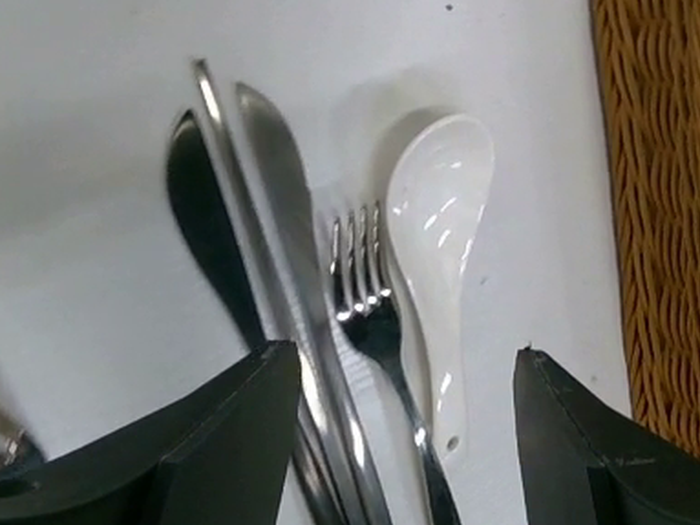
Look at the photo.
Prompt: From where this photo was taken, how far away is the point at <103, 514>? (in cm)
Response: Its depth is about 6.8 centimetres.

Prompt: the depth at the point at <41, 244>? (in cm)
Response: Its depth is about 19.0 centimetres.

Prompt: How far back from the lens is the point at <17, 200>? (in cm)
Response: 18.6 centimetres from the camera.

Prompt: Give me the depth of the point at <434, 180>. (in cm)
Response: Close to 23.0 centimetres.

